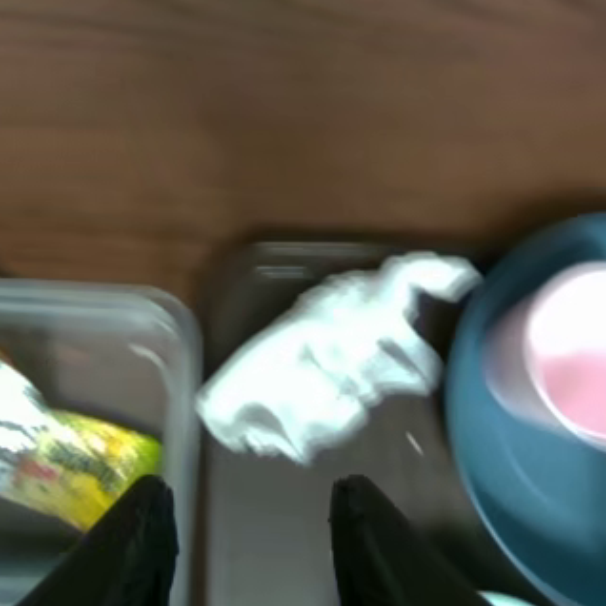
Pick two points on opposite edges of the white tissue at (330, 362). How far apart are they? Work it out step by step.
Physical size: about 17.4 cm
Edge pixels: (211, 432), (477, 278)
Apparent size = sqrt((477 - 211)^2 + (432 - 278)^2) = 307 px
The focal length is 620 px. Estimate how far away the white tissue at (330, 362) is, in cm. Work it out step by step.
Depth = focal length * physical size / apparent size = 620 * 17.4 / 307 = 35.1 cm
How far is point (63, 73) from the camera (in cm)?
38.9
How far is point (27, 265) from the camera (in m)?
0.363
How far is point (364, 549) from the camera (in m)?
0.071
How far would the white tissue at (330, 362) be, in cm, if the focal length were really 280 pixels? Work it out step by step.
Depth = focal length * physical size / apparent size = 280 * 17.4 / 307 = 15.9 cm
